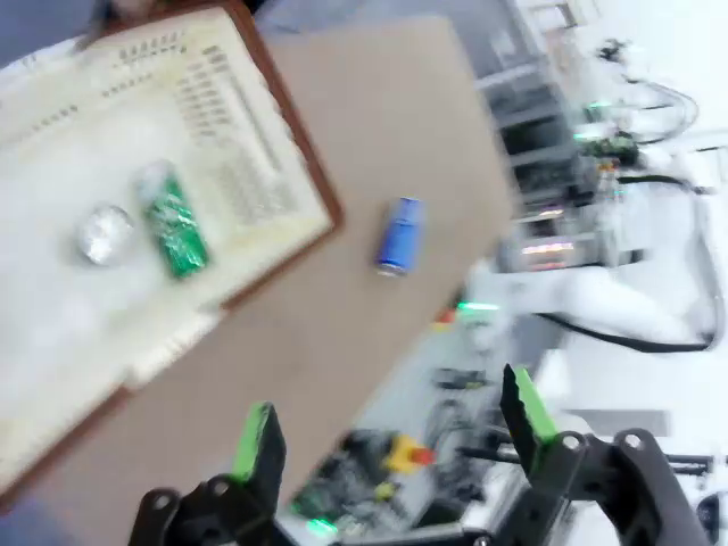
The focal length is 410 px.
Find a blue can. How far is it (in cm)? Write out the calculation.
Position in the image: (398, 253)
Endpoints: (391, 275), (415, 199)
Apparent size = √((415 − 391)² + (275 − 199)²) = 80 px
Real size ≈ 14.0 cm
Depth = focal length × real size / apparent size = 410 × 14.0 / 80 = 71.8 cm
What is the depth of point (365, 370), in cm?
68.0
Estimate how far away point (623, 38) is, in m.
2.976
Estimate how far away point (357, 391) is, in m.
0.665
